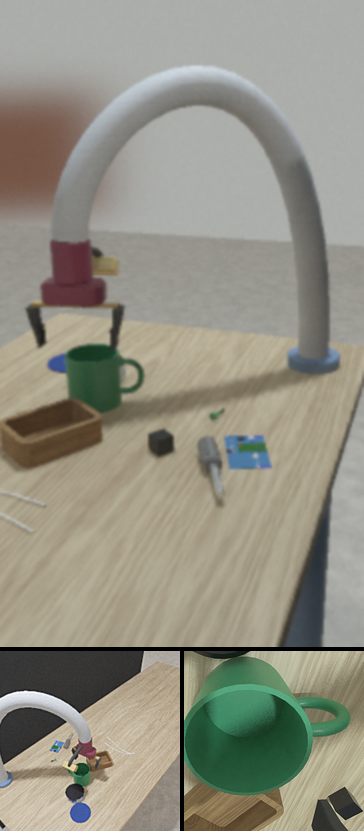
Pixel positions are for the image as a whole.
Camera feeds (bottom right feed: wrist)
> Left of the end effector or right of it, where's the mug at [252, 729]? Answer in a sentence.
Measured against the claw, the mug at [252, 729] lies right.
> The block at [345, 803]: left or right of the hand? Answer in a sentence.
With respect to the fingers, the block at [345, 803] is located on the right.
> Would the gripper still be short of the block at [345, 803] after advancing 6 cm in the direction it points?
yes
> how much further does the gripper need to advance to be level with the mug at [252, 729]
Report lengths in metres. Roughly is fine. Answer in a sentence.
In the pointing direction, the distance still to close between the jaws and the mug at [252, 729] is 0.10 m.
